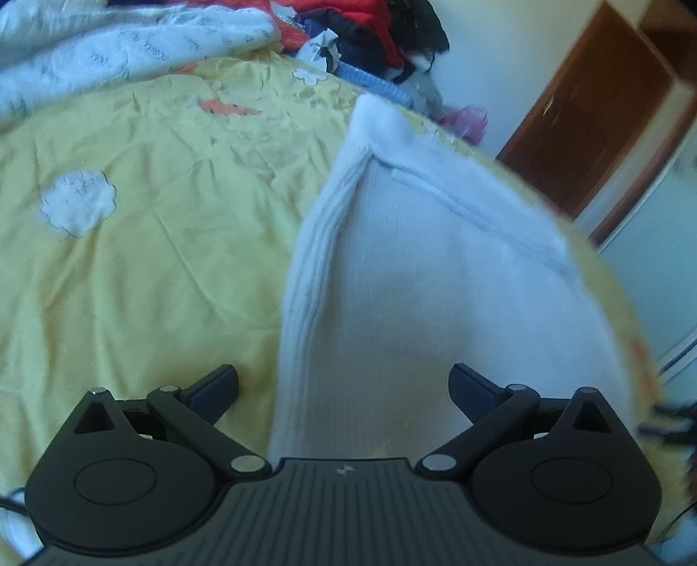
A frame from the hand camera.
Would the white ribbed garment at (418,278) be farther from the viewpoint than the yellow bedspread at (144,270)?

yes

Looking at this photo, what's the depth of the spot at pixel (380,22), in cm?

That's 123.0 centimetres.

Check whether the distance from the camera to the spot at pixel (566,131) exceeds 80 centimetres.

yes

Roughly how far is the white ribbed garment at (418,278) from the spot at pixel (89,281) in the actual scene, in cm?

That's roughly 21.9 centimetres.

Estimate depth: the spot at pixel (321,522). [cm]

Depth: 4.4 centimetres.

